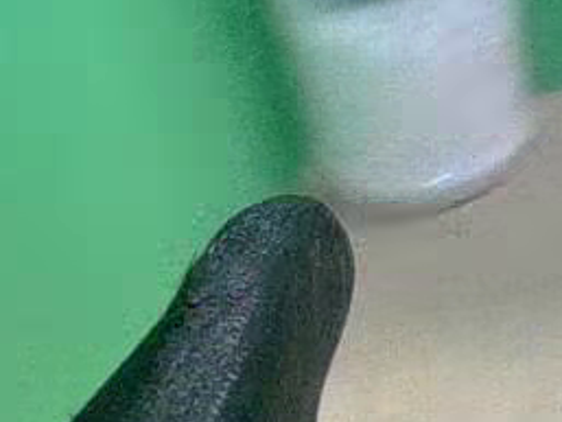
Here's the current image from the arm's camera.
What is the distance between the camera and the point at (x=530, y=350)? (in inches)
It's about 12.4 inches away.

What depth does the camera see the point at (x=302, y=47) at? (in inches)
Estimated at 14.5 inches.

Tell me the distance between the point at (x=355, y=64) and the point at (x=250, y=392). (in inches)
About 11.6 inches.

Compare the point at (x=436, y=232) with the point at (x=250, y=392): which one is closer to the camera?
It's the point at (x=250, y=392).

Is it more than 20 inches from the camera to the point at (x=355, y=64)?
Nope

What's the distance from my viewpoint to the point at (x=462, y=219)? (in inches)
15.2 inches.

